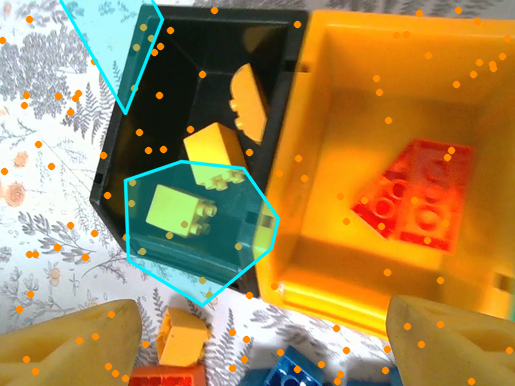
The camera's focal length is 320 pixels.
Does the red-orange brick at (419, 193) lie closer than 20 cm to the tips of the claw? Yes.
